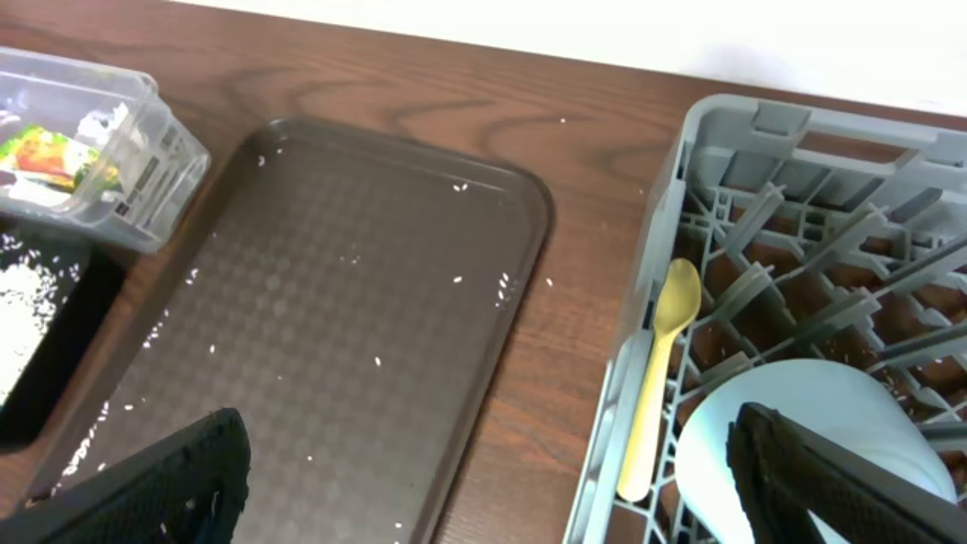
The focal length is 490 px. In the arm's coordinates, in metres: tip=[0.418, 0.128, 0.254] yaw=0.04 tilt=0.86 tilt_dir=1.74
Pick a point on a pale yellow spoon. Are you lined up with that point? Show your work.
Pale yellow spoon: at (680, 299)
Going straight down, the gripper lands at: (536, 479)
Offset right in the picture ≈ 0.101 m
Offset up in the picture ≈ 0.109 m
Picture right, in the arm's axes = (cos(yaw), sin(yaw)) = (cos(0.04), sin(0.04)) = (0.999, 0.040)
Picture up, in the arm's axes = (-sin(yaw), cos(yaw)) = (-0.040, 0.999)
Move = offset right × picture right + offset up × picture up = 0.101 × (0.999, 0.040) + 0.109 × (-0.040, 0.999) = (0.097, 0.113) m
New position = tip + move = (0.418, 0.128) + (0.097, 0.113) = (0.515, 0.241) m
Length of the move = √(0.097² + 0.113²) = 0.149 m
Lined up (within 0.02 m)? 0.149 ≥ 0.02, so no
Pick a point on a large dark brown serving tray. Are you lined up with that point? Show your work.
Large dark brown serving tray: at (337, 316)
Going straight down, the gripper lands at: (536, 479)
Offset right in the picture ≈ -0.152 m
Offset up in the picture ≈ 0.119 m
Picture right, in the arm's axes = (cos(yaw), sin(yaw)) = (cos(0.04), sin(0.04)) = (0.999, 0.040)
Picture up, in the arm's axes = (-sin(yaw), cos(yaw)) = (-0.040, 0.999)
Move = offset right × picture right + offset up × picture up = -0.152 × (0.999, 0.040) + 0.119 × (-0.040, 0.999) = (-0.157, 0.113) m
New position = tip + move = (0.418, 0.128) + (-0.157, 0.113) = (0.261, 0.241) m
Length of the move = √((-0.157)² + 0.113²) = 0.193 m
Lined up (within 0.02 m)? 0.193 ≥ 0.02, so no
